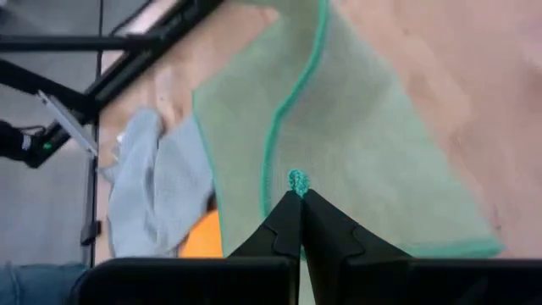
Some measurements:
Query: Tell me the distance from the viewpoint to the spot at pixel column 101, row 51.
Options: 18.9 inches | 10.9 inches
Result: 18.9 inches
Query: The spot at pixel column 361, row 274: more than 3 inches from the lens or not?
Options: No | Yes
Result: No
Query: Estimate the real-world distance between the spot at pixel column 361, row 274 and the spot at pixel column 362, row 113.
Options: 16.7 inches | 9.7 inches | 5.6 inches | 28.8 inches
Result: 9.7 inches
